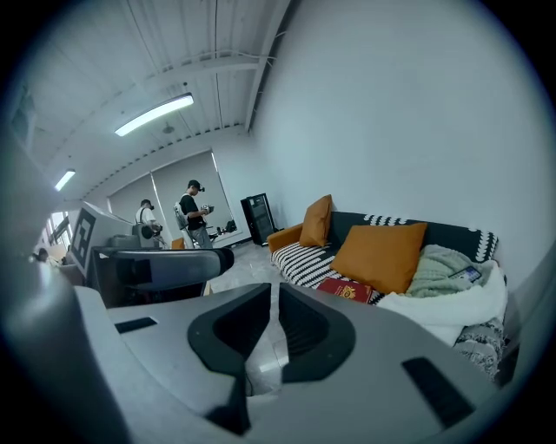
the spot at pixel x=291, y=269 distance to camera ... 40.1 in
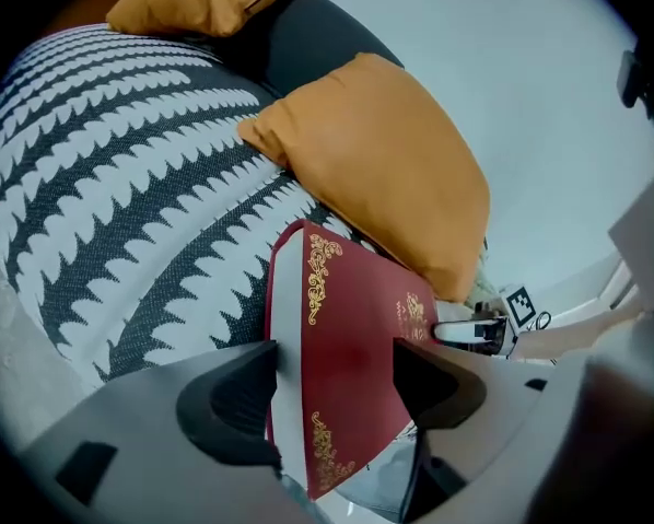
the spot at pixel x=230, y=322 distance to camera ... 3.9 in
